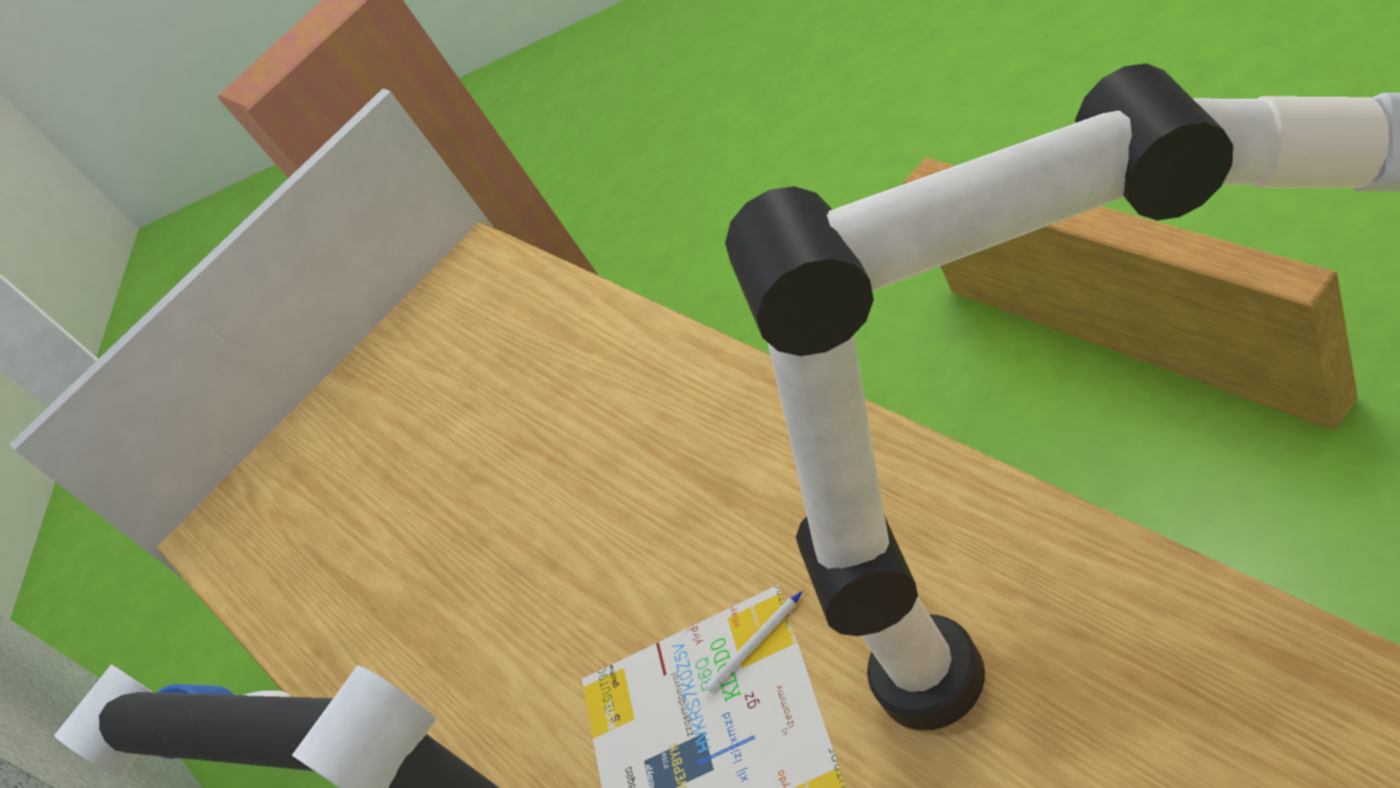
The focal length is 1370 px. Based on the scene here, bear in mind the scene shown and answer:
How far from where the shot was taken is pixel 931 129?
3.134 meters

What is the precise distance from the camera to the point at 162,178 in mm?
4474

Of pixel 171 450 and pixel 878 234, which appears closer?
pixel 878 234

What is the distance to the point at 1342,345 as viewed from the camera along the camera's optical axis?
2.126 meters

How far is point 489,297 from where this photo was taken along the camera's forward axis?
1.798 metres

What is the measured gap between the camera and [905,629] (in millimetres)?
1064

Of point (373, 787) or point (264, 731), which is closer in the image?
point (373, 787)

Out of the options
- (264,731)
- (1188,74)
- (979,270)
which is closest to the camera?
(264,731)

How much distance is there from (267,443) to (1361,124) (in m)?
1.383

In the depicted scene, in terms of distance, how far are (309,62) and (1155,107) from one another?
139.8 centimetres

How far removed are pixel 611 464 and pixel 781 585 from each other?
0.942 feet

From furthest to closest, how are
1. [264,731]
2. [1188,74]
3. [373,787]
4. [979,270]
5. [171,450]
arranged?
[1188,74]
[979,270]
[171,450]
[264,731]
[373,787]

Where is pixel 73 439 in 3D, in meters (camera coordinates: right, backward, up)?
(-0.756, -1.656, -0.055)

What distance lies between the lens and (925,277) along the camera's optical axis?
2845 mm

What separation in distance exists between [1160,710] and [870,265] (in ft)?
1.561

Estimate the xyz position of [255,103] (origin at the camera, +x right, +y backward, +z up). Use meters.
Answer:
(-0.620, -1.913, 0.405)

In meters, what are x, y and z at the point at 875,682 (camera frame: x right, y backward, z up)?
(0.147, -1.148, -0.241)

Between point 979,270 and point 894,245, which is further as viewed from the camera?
point 979,270

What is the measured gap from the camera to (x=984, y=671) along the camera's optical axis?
114.3cm

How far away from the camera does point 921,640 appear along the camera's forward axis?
1.083m

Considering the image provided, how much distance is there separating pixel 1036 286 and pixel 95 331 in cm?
300.2

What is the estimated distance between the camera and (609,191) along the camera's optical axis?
354.0 centimetres

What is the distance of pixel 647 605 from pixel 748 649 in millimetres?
138
